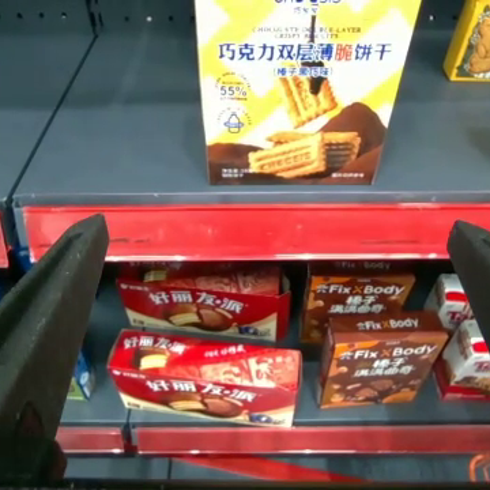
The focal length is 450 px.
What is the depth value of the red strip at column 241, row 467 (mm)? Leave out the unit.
609
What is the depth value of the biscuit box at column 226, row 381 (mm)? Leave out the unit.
506
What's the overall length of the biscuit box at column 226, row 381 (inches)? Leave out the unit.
8.8
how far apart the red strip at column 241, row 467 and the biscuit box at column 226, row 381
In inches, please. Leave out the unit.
7.2
